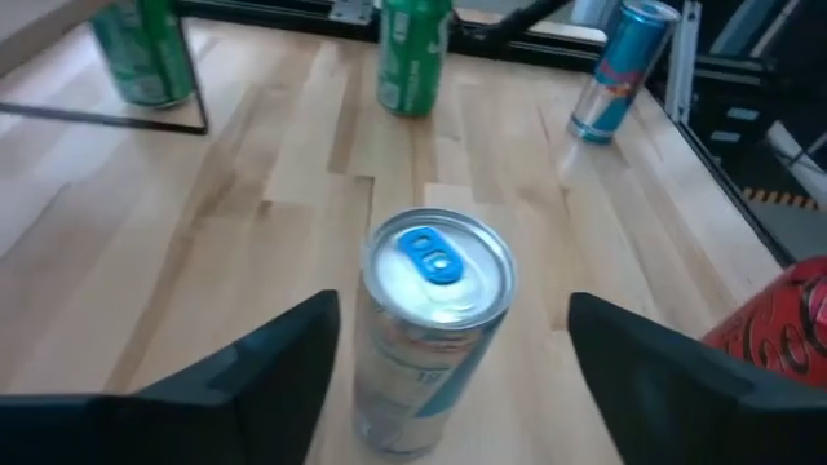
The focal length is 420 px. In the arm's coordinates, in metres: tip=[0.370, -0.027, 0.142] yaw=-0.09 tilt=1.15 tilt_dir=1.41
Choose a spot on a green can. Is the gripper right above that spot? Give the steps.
Green can: at (136, 27)
Going straight down, the gripper lands at: (440, 353)
Gap right in the picture ≈ -0.231 m
Gap up in the picture ≈ 0.294 m
Picture right, in the arm's axes = (cos(yaw), sin(yaw)) = (cos(-0.09), sin(-0.09)) = (0.996, -0.090)
Picture up, in the arm's axes = (-sin(yaw), cos(yaw)) = (0.090, 0.996)
Move = gap right × picture right + gap up × picture up = -0.231 × (0.996, -0.090) + 0.294 × (0.090, 0.996) = (-0.204, 0.314) m
Target = tip + move = (0.370, -0.027) + (-0.204, 0.314) = (0.166, 0.287) m
Distance to move = √((-0.204)² + 0.314²) = 0.374 m
Lined up (within 0.02 m)? 0.374 ≥ 0.02, so no
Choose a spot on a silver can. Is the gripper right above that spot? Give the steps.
Silver can: at (437, 260)
Going straight down, the gripper lands at: (440, 353)
Gap right in the picture ≈ -0.002 m
Gap up in the picture ≈ 0.029 m
Picture right, in the arm's axes = (cos(yaw), sin(yaw)) = (cos(-0.09), sin(-0.09)) = (0.996, -0.090)
Picture up, in the arm's axes = (-sin(yaw), cos(yaw)) = (0.090, 0.996)
Move = gap right × picture right + gap up × picture up = -0.002 × (0.996, -0.090) + 0.029 × (0.090, 0.996) = (0.001, 0.029) m
Target = tip + move = (0.370, -0.027) + (0.001, 0.029) = (0.371, 0.002) m
Distance to move = √(0.001² + 0.029²) = 0.029 m
Lined up (within 0.02 m)? 0.029 ≥ 0.02, so no
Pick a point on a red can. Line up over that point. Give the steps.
Red can: at (770, 335)
Going straight down, the gripper lands at: (440, 353)
Gap right in the picture ≈ 0.171 m
Gap up in the picture ≈ 0.044 m
Picture right, in the arm's axes = (cos(yaw), sin(yaw)) = (cos(-0.09), sin(-0.09)) = (0.996, -0.090)
Picture up, in the arm's axes = (-sin(yaw), cos(yaw)) = (0.090, 0.996)
Move = gap right × picture right + gap up × picture up = 0.171 × (0.996, -0.090) + 0.044 × (0.090, 0.996) = (0.174, 0.028) m
Target = tip + move = (0.370, -0.027) + (0.174, 0.028) = (0.544, 0.001) m
Distance to move = √(0.174² + 0.028²) = 0.176 m
Lined up to begin with (within 0.02 m)? 0.176 ≥ 0.02, so no
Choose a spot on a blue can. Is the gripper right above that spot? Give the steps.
Blue can: at (648, 18)
Going straight down, the gripper lands at: (440, 353)
Gap right in the picture ≈ 0.200 m
Gap up in the picture ≈ 0.337 m
Picture right, in the arm's axes = (cos(yaw), sin(yaw)) = (cos(-0.09), sin(-0.09)) = (0.996, -0.090)
Picture up, in the arm's axes = (-sin(yaw), cos(yaw)) = (0.090, 0.996)
Move = gap right × picture right + gap up × picture up = 0.200 × (0.996, -0.090) + 0.337 × (0.090, 0.996) = (0.230, 0.318) m
Target = tip + move = (0.370, -0.027) + (0.230, 0.318) = (0.600, 0.291) m
Distance to move = √(0.230² + 0.318²) = 0.392 m
Lined up (within 0.02 m)? 0.392 ≥ 0.02, so no
